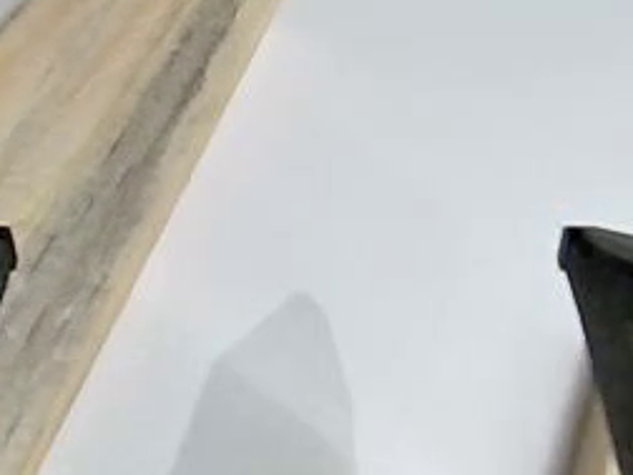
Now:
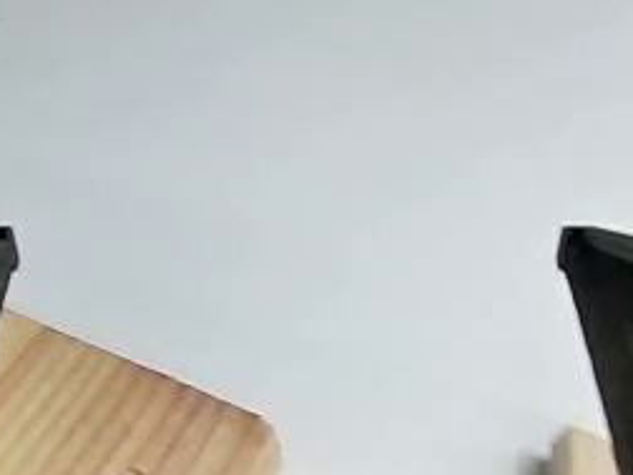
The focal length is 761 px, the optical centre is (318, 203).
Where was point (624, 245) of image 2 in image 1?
on the gripper
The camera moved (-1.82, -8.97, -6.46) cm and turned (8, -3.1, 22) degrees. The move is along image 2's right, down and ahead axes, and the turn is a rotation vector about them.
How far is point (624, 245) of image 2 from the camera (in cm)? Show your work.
Match in image 1: it moves with the camera, so can't triangulate
Depth by eye ~ 9.2 cm
